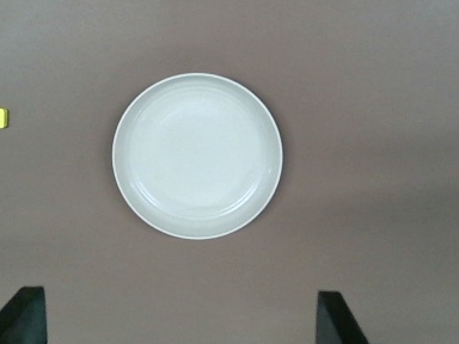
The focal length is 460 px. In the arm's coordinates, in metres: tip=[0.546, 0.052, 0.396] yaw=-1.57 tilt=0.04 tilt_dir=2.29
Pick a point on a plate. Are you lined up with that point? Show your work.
Plate: pixel (197, 142)
Where the gripper would land: (212, 135)
Offset right in the picture ≈ -0.019 m
Offset up in the picture ≈ -0.009 m
Picture right, in the arm's axes = (cos(yaw), sin(yaw)) = (cos(-1.57), sin(-1.57)) = (0.001, -1.000)
Picture up, in the arm's axes = (-sin(yaw), cos(yaw)) = (1.000, 0.001)
Move = offset right × picture right + offset up × picture up = -0.019 × (0.001, -1.000) + (-0.009) × (1.000, 0.001) = (-0.009, 0.019) m
Goal = tip + move = (0.546, 0.052) + (-0.009, 0.019) = (0.537, 0.071) m
Distance to move = √((-0.009)² + 0.019²) = 0.021 m
Lined up (within 0.02 m)? 0.021 ≥ 0.02, so no
